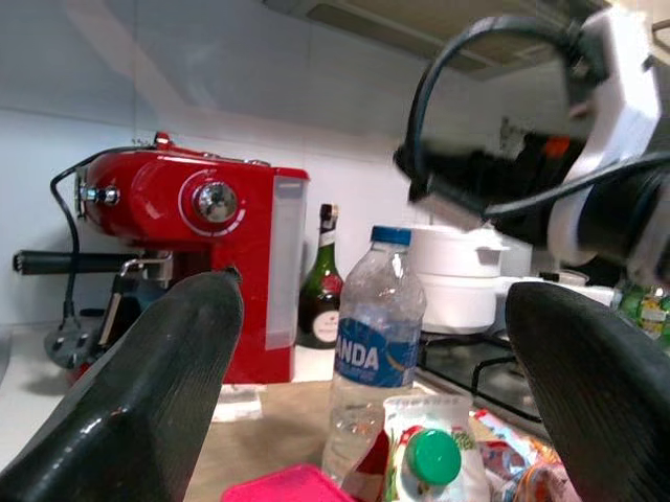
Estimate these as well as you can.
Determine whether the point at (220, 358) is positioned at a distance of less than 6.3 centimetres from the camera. no
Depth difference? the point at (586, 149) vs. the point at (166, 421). roughly 12.9 centimetres
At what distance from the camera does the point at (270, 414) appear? roughly 43.6 centimetres
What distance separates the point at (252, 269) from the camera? roughly 48.9 centimetres
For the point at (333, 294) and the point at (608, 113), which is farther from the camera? the point at (333, 294)
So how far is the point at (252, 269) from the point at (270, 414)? roughly 15.9 centimetres
